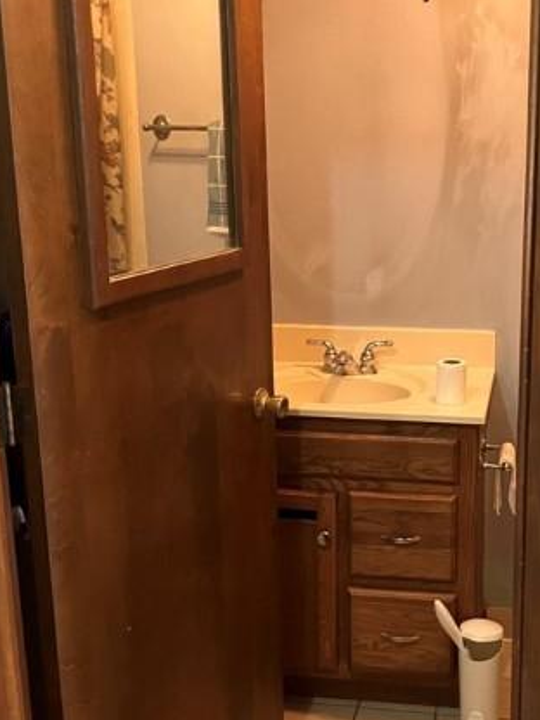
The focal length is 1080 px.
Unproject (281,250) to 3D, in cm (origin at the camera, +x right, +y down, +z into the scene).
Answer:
(3, -31, 308)

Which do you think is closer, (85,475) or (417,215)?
(85,475)

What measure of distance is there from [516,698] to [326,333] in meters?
1.87

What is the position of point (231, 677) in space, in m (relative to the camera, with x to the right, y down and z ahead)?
(-0.08, 0.64, 2.15)

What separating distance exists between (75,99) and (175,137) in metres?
0.33

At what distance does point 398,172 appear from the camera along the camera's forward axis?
9.66ft

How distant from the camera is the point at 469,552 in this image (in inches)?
101

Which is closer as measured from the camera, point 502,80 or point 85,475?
point 85,475

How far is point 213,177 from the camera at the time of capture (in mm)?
2028

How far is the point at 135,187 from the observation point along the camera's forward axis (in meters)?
1.82

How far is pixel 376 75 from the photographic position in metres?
2.91

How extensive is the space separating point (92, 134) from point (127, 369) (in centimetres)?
37

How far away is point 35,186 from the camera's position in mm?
1535

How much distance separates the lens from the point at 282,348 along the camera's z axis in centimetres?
312

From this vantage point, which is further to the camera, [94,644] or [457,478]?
[457,478]

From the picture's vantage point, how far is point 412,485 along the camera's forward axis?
8.44ft

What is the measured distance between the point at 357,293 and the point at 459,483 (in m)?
0.73

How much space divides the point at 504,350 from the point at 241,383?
43.4 inches

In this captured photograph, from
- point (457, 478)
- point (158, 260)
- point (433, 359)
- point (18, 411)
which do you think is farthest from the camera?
point (433, 359)

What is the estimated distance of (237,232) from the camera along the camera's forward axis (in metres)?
2.07

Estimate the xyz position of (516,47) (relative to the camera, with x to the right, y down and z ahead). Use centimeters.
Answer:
(64, -81, 278)

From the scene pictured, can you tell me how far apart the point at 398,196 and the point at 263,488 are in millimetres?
1081

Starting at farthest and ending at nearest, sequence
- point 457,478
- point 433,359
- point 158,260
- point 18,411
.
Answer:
point 433,359
point 457,478
point 158,260
point 18,411
